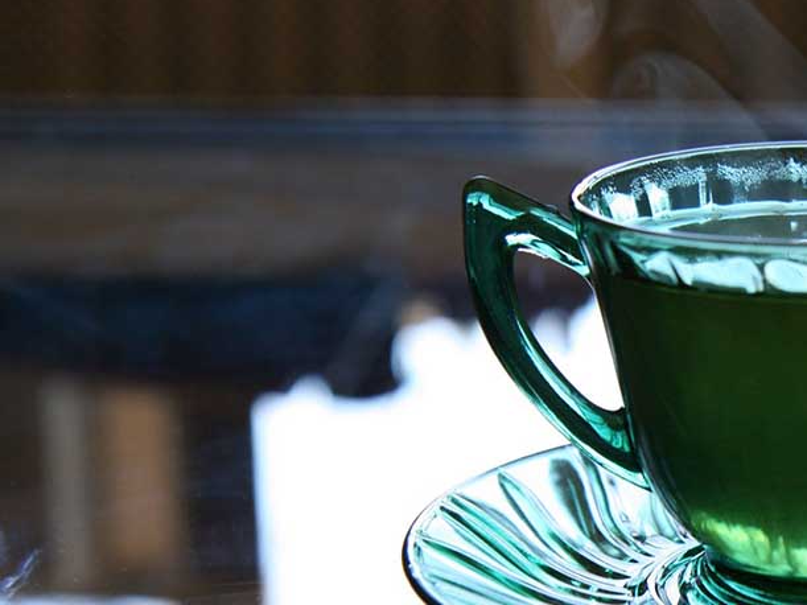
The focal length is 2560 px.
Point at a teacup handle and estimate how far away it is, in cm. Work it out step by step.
Position in the image: (510, 330)
Opposite edges: (476, 177), (637, 484)
Size in pixels = √((637 − 476)² + (484 − 177)²) = 347 px
Real size ≈ 6.4 cm
Distance from the camera = focal length × real size ÷ size in pixels = 2560 × 6.4 ÷ 347 = 47.2 cm
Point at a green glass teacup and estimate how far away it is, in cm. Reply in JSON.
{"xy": [798, 337], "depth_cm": 42.7}
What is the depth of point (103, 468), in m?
0.56
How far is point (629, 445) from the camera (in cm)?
47.0
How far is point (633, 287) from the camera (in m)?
0.44
